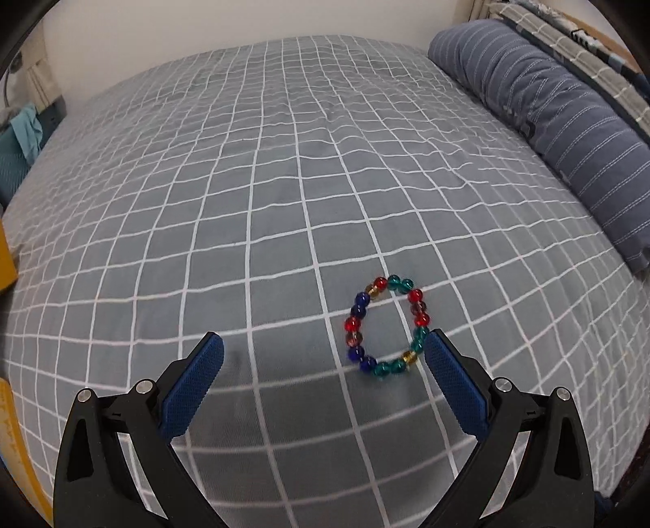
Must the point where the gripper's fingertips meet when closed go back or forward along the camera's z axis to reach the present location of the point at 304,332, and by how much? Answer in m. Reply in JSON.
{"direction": "forward", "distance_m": 0.019}

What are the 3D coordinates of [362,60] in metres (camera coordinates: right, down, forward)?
(0.114, -0.586, 0.523)

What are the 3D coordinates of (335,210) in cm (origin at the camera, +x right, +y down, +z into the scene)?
(1.1, -4.8, 21.3)

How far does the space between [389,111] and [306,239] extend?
1.095ft

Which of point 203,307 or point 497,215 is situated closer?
point 203,307

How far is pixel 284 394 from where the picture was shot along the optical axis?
0.417 feet

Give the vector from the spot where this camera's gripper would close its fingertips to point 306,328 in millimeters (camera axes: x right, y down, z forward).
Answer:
(-10, 4, 21)

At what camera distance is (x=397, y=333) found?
0.151 meters

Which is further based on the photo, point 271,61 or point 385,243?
point 271,61

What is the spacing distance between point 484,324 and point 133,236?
1.042 ft

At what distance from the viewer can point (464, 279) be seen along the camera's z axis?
0.174 m

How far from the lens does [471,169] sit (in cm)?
27.5

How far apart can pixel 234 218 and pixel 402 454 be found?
217mm

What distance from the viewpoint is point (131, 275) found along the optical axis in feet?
0.551

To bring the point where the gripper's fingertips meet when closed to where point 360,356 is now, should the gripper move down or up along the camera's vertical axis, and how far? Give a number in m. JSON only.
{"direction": "down", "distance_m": 0.019}

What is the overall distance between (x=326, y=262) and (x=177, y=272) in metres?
0.118

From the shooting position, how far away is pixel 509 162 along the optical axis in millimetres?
308

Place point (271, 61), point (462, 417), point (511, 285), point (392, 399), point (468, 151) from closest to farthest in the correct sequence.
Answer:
1. point (462, 417)
2. point (392, 399)
3. point (511, 285)
4. point (468, 151)
5. point (271, 61)

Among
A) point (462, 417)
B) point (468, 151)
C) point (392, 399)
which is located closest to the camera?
point (462, 417)

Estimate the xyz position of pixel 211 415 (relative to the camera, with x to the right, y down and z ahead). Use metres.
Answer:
(-0.065, 0.086, 0.116)

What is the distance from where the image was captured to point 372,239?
0.638ft

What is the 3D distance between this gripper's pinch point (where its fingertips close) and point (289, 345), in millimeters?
28

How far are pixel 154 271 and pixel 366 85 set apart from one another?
0.541m

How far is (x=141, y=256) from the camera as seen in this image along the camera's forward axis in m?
0.180

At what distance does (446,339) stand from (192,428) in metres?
0.146

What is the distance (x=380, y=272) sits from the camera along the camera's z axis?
0.578ft

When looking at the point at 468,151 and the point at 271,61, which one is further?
the point at 271,61
